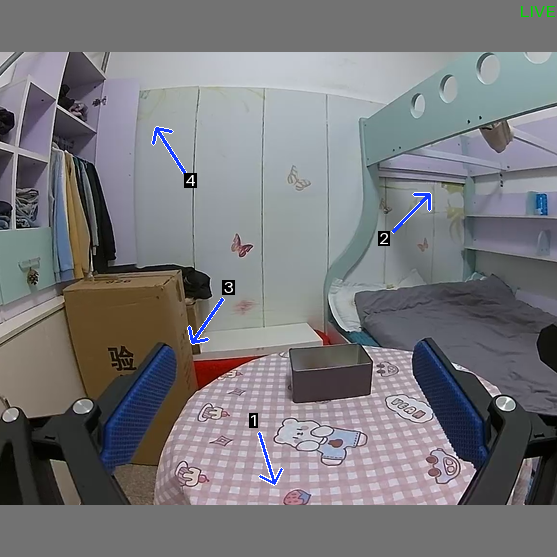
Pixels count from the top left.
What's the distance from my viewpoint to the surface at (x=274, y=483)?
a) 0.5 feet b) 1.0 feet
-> b)
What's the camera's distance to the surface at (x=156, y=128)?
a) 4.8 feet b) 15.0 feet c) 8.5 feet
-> a)
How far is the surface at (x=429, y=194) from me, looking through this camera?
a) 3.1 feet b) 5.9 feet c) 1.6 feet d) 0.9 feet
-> b)
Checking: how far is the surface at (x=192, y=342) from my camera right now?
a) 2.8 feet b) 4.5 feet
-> b)
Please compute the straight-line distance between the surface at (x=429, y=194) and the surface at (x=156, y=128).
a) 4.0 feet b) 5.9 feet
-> b)
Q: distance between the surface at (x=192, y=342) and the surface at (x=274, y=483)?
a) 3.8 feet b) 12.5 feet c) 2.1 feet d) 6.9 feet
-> a)
